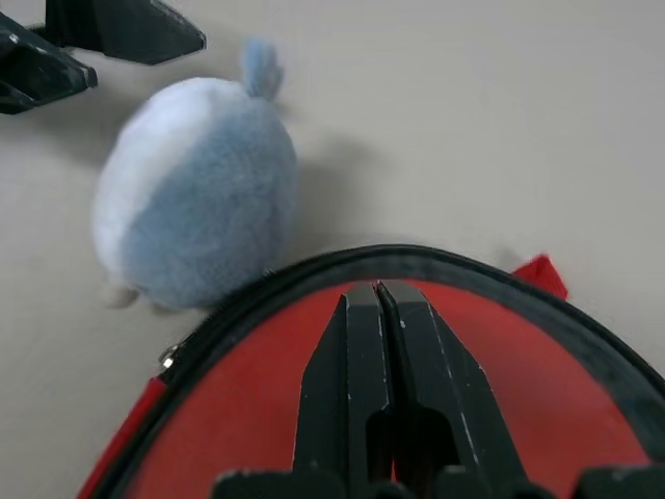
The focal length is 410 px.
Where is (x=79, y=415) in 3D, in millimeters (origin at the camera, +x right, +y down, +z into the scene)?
(-85, 57, 140)

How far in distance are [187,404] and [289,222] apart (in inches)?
2.64

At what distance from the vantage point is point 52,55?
0.443ft

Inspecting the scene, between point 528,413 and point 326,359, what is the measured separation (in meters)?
0.088

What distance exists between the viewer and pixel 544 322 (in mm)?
141

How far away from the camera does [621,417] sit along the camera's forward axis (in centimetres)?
12.5

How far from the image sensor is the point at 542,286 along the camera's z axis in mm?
163

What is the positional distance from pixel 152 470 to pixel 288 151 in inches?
4.11

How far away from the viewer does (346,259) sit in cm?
14.9

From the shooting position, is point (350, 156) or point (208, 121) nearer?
point (208, 121)

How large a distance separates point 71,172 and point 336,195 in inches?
5.09

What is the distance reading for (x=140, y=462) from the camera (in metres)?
0.111

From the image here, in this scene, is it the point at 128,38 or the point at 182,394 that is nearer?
the point at 182,394

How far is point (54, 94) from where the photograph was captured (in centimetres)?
14.0

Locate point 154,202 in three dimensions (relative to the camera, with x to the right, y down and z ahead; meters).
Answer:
(-0.051, -0.014, 0.120)

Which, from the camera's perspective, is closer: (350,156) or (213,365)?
(213,365)

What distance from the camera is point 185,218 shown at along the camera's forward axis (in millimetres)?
125

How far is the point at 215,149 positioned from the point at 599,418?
0.142 metres

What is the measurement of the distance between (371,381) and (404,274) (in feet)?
0.287

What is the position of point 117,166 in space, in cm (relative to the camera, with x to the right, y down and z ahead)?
(-6.3, -2.5, 12.3)

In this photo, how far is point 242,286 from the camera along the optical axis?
139mm
